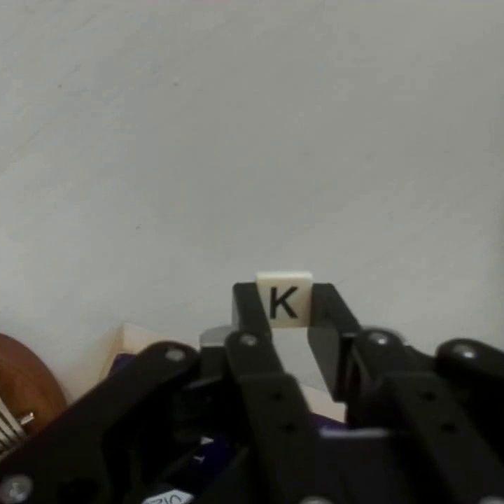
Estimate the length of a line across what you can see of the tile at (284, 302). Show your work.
Physical size: about 1.9 cm
Edge pixels: (284, 271), (284, 327)
Size in pixels = 327 - 271 = 56 px
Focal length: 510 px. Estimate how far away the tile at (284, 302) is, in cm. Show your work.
Distance = focal length * physical size / size in pixels = 510 * 1.9 / 56 = 17.3 cm
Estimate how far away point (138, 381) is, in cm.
11.0
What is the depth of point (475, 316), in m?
0.213
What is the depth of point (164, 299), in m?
0.204
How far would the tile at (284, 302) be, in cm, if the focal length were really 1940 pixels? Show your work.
Distance = focal length * physical size / size in pixels = 1940 * 1.9 / 56 = 65.8 cm
